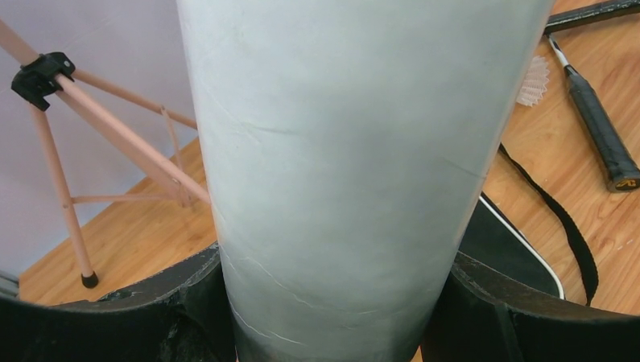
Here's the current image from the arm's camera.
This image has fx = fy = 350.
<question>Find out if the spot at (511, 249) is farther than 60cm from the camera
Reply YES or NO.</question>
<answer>NO</answer>
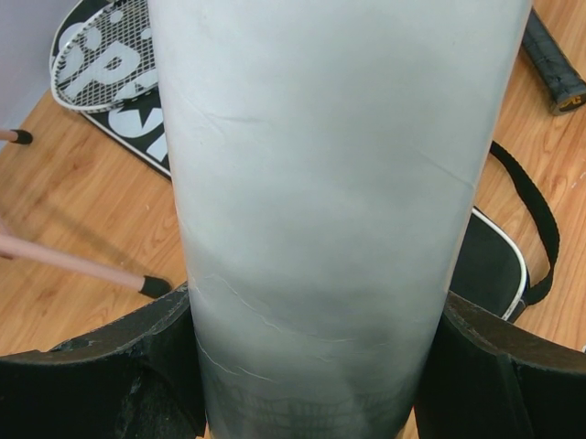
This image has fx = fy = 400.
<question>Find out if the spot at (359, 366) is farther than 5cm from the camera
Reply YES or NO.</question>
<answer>YES</answer>
